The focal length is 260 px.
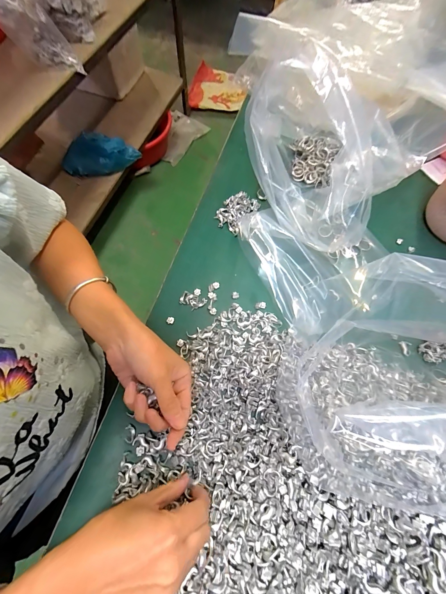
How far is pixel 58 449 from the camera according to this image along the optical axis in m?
0.270

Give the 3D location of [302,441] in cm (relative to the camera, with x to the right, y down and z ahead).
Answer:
(8.7, 15.8, 28.0)

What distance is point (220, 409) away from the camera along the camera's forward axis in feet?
1.007

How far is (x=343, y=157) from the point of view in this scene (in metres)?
0.310

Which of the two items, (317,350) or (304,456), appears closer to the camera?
(304,456)

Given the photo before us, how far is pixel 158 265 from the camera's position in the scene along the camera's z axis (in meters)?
1.211

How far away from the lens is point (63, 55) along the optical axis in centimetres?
72.8

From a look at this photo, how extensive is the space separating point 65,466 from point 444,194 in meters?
0.660

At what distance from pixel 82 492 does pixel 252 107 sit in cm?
49.5

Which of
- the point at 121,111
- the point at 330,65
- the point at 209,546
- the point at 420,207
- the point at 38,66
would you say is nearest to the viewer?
the point at 209,546

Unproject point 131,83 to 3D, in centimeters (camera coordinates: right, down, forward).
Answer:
(-44.2, -103.1, 123.8)

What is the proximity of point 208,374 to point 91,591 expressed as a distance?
19.5 cm

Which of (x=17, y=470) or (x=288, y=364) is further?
(x=288, y=364)

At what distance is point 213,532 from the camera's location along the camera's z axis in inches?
9.83

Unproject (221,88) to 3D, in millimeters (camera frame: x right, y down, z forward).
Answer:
(-8, -1279, 1570)

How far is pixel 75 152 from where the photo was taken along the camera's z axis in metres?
1.035

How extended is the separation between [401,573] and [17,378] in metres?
0.347

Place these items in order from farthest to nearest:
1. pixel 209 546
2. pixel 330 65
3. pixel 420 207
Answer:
pixel 420 207
pixel 330 65
pixel 209 546

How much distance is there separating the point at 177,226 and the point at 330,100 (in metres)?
1.026

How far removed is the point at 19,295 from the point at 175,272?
0.193 m

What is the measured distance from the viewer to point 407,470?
23.9 centimetres

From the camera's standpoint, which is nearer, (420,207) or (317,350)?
(317,350)

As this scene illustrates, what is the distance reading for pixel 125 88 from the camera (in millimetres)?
1233
